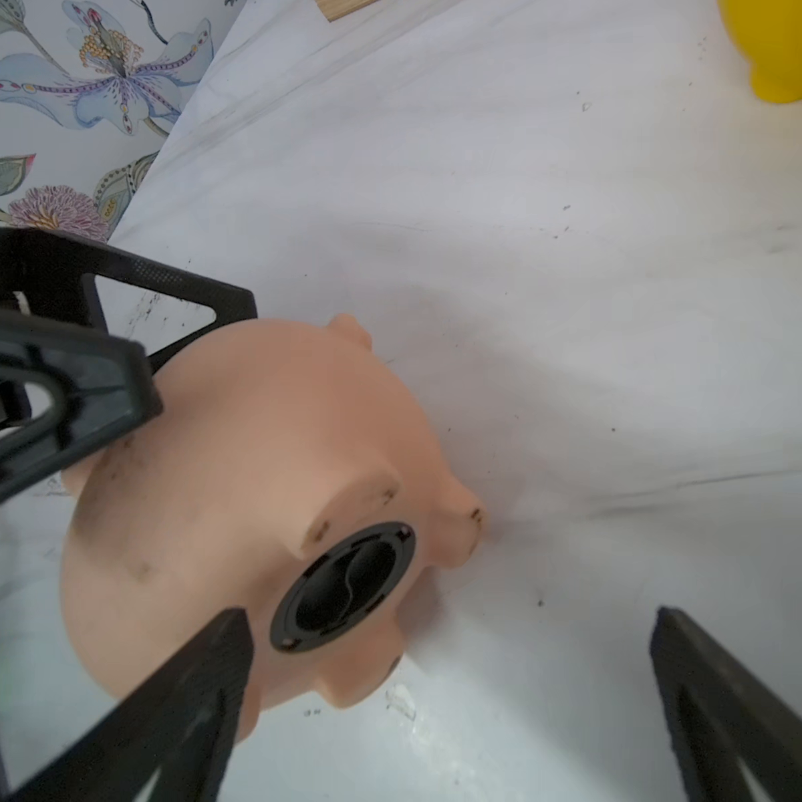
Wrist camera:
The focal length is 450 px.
**Current distance from fingertips to the peach-pink piggy bank (centimetres)? Round it. Spell it out.**
Four centimetres

